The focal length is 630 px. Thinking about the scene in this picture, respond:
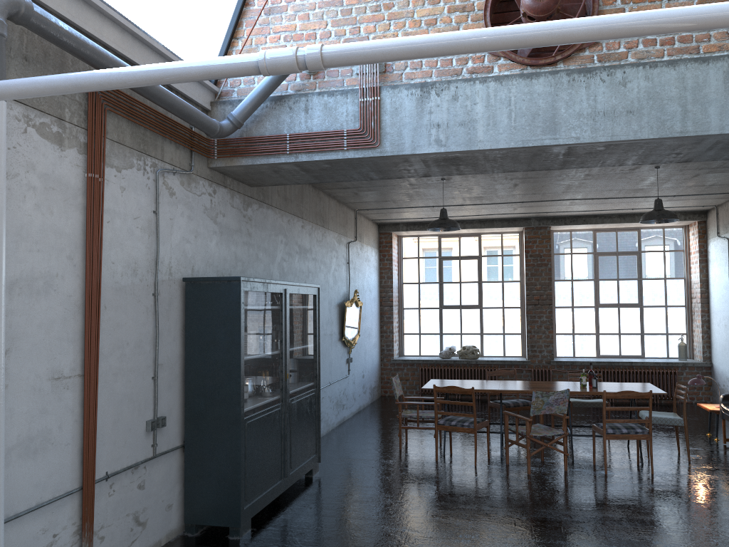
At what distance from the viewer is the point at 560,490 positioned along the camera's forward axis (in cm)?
686

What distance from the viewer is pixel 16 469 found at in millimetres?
3822

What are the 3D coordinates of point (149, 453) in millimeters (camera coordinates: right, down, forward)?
(-1775, 1486, 5221)

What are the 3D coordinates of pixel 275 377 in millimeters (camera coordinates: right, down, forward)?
(-909, 1070, 6475)

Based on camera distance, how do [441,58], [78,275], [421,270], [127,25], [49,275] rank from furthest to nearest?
[421,270]
[441,58]
[127,25]
[78,275]
[49,275]

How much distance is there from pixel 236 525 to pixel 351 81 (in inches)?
166

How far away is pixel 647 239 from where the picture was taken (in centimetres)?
1386

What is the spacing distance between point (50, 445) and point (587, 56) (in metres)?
5.29

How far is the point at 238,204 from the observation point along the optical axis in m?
7.03

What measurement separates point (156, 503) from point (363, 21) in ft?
15.7

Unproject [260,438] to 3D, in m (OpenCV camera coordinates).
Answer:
(-0.99, 1.57, 6.01)

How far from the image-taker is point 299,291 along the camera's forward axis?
23.5 feet

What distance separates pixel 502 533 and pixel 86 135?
15.5 feet

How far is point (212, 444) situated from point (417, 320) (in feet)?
31.9

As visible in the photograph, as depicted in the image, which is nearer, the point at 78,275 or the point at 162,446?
the point at 78,275

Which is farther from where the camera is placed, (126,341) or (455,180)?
(455,180)

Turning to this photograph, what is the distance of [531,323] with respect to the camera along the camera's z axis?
13587 mm

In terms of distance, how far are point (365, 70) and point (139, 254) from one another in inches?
105

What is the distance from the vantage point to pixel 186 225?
5.88 meters

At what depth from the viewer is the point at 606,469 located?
7.51 meters

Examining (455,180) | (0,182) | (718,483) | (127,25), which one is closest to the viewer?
(0,182)

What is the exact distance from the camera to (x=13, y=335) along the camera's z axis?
383 centimetres

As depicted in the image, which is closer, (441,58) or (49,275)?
(49,275)
